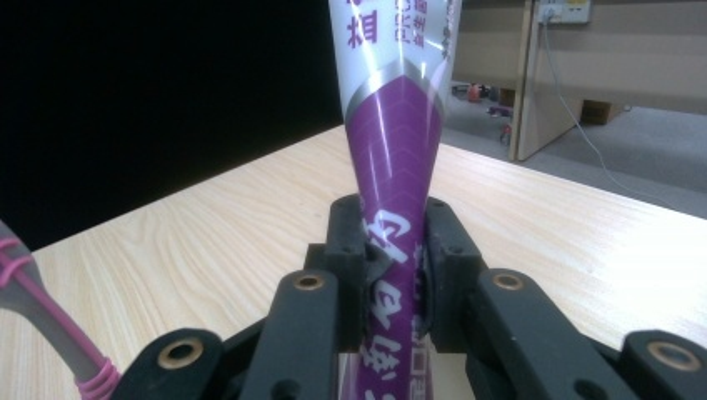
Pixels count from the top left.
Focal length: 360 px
Distance of the tube located at (x=399, y=150) from the lens? (in centimetres) Digits only.
8.3
Checking: how far is the point at (x=494, y=315) from my camera right now? (in centimetres) Digits only.
6.2
How far back from the lens is the point at (x=139, y=249)? (in centimetres) Digits only.
35.7
